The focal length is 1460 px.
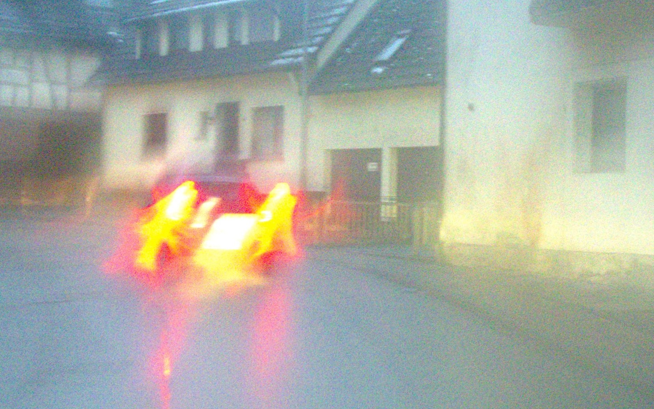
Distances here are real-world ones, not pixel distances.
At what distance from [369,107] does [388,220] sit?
2692 millimetres

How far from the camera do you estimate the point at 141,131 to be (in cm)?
4258

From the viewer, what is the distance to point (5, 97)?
143ft

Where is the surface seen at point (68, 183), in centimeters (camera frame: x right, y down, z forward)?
(-790, -63, 4489)

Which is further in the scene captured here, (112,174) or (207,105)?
(112,174)

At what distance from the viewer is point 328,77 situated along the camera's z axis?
115ft

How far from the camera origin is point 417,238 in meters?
29.6

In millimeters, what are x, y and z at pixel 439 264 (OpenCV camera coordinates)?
(1784, 946, 23229)

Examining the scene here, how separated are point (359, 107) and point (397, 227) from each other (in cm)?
555

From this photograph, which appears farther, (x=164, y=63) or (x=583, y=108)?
(x=164, y=63)

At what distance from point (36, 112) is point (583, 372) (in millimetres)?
34511

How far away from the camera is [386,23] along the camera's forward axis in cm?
3562

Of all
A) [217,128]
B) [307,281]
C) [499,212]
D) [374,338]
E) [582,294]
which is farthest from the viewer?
[217,128]

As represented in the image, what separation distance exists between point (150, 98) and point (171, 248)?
23.1 meters

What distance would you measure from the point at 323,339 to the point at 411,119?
1941cm

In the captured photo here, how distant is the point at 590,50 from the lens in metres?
19.5

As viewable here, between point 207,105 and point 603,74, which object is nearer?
point 603,74

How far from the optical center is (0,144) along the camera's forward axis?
43404mm

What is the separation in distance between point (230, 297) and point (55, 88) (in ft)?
86.3

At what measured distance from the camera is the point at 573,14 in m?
18.2

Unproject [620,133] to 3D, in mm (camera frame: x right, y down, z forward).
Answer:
(3916, -931, 19445)

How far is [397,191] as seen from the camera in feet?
108

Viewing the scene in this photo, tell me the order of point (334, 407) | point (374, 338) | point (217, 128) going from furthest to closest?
1. point (217, 128)
2. point (374, 338)
3. point (334, 407)
